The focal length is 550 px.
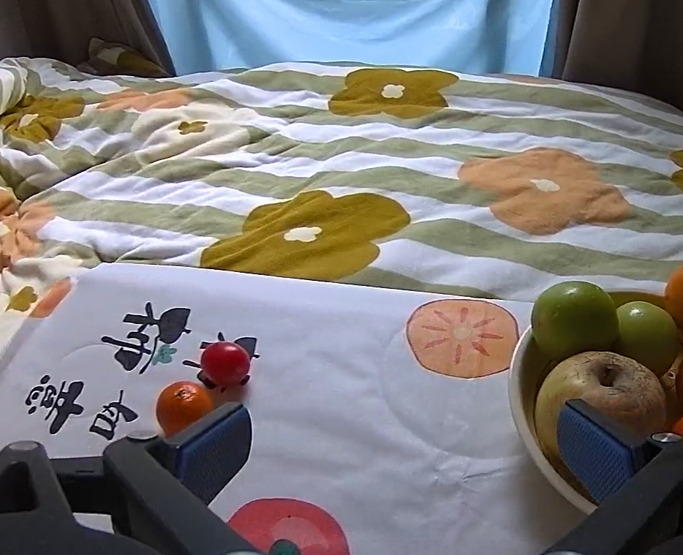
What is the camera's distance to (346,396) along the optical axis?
1.128 feet

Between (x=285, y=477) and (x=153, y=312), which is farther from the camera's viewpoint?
(x=153, y=312)

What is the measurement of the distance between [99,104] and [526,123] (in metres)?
0.964

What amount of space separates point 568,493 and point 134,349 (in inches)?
12.14

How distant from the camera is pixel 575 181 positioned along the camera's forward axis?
86.2 cm

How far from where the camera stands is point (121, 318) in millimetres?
412

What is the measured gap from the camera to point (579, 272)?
2.272ft

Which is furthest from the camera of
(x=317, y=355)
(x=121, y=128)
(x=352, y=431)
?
(x=121, y=128)

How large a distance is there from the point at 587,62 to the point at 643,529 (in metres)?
1.490

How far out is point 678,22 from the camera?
112.7cm

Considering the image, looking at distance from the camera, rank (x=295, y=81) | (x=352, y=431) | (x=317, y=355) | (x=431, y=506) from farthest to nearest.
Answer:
(x=295, y=81)
(x=317, y=355)
(x=352, y=431)
(x=431, y=506)

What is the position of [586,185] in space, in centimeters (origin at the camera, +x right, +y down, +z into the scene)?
(41.4, -16.0, 85.5)

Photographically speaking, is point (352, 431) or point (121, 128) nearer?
point (352, 431)

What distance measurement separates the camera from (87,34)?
1.534 m

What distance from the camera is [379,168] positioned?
2.986ft

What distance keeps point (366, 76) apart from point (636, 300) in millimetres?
1009

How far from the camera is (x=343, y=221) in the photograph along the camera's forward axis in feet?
2.606

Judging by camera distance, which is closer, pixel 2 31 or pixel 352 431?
pixel 352 431

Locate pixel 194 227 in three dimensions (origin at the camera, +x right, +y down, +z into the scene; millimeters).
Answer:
(-232, -79, 838)

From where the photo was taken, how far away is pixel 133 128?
1.073 meters

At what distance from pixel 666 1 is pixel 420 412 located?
4.472 ft

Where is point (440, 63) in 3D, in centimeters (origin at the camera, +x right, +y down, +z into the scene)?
(28.1, -63.2, 150.5)

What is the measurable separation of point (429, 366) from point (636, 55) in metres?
1.302
